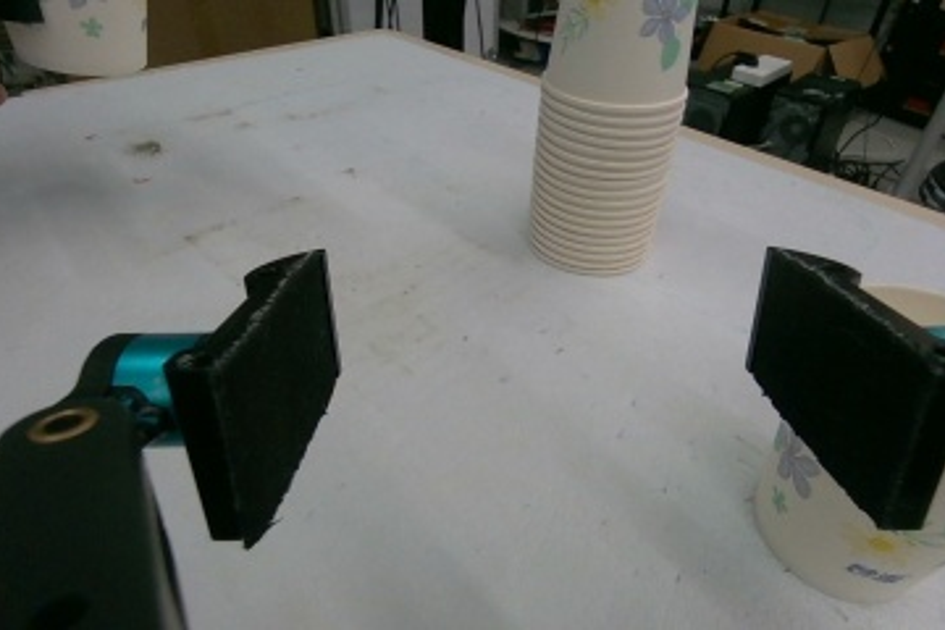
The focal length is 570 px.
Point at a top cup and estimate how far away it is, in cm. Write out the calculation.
Position in the image: (620, 51)
Opposite edges: (552, 52), (689, 52)
Apparent size = 689 - 552 = 137 px
True size ≈ 6.1 cm
Depth = focal length × true size / apparent size = 570 × 6.1 / 137 = 25.4 cm
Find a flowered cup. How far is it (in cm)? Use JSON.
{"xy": [87, 43], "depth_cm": 25.4}
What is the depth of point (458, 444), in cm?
22.1
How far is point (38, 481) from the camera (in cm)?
5.6
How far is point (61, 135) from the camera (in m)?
0.43
